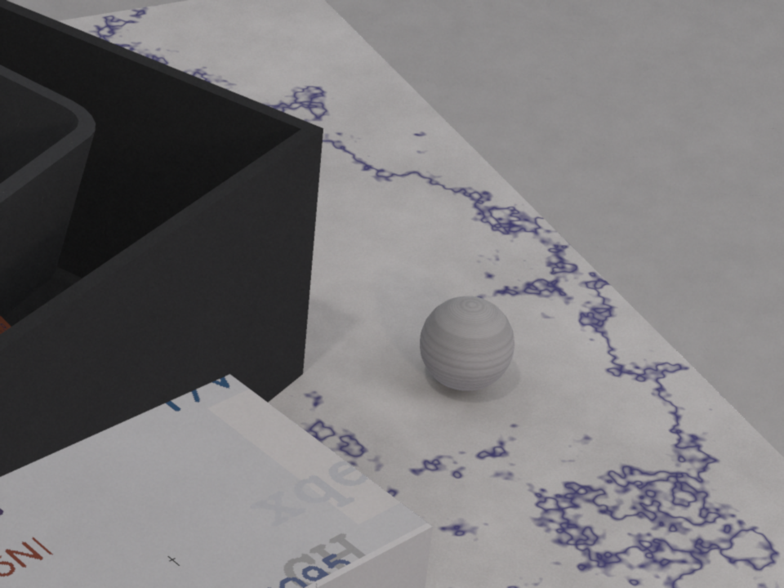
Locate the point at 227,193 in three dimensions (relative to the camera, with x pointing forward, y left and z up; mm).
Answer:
(927, 62, 38)

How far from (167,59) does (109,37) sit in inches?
1.43

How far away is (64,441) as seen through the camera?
89.1 cm

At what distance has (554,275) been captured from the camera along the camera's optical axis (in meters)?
1.12

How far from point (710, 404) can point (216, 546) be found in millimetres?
591

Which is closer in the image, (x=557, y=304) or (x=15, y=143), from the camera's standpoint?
(x=15, y=143)

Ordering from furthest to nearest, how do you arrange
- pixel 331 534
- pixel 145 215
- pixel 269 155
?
pixel 145 215, pixel 269 155, pixel 331 534

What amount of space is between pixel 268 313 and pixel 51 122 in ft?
0.38

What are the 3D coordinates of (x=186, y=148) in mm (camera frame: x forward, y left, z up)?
(1011, 84, 60)

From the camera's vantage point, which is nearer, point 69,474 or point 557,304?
point 69,474

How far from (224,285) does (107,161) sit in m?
0.12

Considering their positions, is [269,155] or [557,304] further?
[557,304]

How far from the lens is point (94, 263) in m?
1.07

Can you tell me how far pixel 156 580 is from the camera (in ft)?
1.55

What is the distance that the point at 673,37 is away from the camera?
9.995 ft

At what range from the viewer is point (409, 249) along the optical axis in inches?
44.41

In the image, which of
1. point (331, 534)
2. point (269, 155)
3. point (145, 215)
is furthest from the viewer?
point (145, 215)

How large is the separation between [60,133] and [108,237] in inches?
4.31

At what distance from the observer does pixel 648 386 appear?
1.05 m

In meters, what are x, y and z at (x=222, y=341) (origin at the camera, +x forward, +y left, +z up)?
(0.967, 0.066, -0.019)

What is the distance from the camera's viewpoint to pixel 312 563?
1.577 feet

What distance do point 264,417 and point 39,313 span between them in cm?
34.8

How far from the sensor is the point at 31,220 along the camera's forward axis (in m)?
0.92
